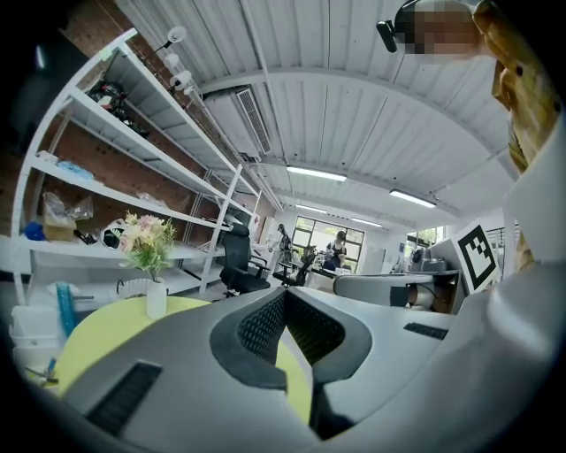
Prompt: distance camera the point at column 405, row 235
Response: about 194.4 inches

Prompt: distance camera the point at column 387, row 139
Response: about 67.7 inches

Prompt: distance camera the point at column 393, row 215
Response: about 170.9 inches

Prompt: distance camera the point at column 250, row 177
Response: about 152.2 inches

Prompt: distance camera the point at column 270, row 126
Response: about 88.9 inches

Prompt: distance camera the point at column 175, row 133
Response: about 47.2 inches

